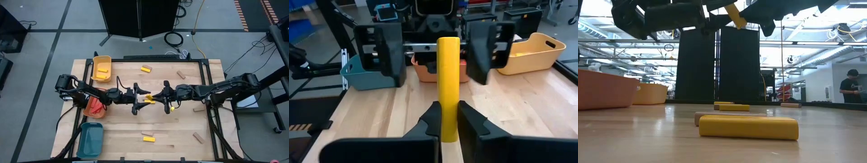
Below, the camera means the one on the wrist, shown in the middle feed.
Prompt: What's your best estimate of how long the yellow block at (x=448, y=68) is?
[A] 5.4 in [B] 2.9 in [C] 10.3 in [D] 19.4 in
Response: [B] 2.9 in

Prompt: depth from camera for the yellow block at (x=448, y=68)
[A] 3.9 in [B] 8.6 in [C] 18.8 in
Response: [A] 3.9 in

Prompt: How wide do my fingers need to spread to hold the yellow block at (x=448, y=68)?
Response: 0.6 in

